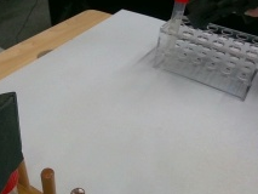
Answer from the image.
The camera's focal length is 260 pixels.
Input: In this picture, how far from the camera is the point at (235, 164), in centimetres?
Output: 30.8 centimetres
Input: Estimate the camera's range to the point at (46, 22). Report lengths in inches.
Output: 78.6 inches
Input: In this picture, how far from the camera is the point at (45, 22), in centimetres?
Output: 200.7 centimetres
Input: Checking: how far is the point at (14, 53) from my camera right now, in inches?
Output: 19.3 inches
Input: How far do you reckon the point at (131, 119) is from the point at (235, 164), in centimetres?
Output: 13.6 centimetres
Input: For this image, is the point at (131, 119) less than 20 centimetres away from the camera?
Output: No
